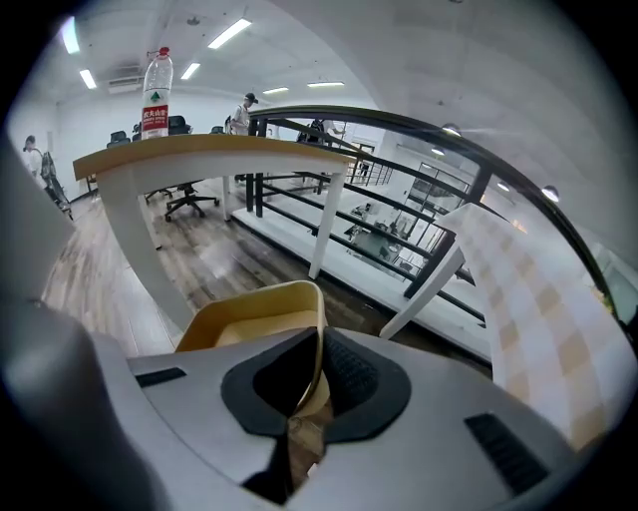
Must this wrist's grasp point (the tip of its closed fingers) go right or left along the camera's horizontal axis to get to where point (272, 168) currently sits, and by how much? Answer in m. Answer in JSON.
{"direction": "left", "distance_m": 0.105}

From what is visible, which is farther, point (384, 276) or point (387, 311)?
point (384, 276)

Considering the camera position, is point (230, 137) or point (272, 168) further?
point (272, 168)

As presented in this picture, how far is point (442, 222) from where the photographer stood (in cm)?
47.1

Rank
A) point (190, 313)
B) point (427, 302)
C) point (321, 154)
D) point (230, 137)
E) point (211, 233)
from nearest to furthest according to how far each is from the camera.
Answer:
point (230, 137)
point (321, 154)
point (427, 302)
point (190, 313)
point (211, 233)

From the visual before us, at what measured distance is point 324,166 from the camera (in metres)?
0.457

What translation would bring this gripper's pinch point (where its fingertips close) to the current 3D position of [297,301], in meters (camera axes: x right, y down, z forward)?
(-0.018, -0.004, 0.041)

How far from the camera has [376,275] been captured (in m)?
1.038

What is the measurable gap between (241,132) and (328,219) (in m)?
2.642

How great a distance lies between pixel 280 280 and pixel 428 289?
2.681 ft

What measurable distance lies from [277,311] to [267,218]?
1398 mm

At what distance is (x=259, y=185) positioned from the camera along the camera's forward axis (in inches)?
47.25

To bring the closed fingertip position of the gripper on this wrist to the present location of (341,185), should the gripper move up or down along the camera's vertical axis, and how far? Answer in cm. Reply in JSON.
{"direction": "up", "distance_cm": 37.7}

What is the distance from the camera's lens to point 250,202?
1401mm

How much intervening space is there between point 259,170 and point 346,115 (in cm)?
67.6

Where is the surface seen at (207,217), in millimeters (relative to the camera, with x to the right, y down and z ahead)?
(-1250, -404, 1386)

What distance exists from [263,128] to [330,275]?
1.220 metres

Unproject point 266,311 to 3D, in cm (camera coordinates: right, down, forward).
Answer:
(-6.2, 6.4, 15.5)

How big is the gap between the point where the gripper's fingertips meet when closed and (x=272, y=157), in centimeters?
32.6

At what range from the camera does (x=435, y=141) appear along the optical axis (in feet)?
1.558

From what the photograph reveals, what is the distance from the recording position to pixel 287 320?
0.148 metres

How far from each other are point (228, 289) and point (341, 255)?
0.813m

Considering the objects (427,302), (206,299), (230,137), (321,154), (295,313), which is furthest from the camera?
(206,299)

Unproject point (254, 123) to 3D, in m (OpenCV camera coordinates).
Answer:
(-0.541, -1.047, 0.916)

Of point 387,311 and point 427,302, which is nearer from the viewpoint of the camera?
point 427,302

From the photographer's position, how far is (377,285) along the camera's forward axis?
0.961m

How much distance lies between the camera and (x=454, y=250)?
420mm
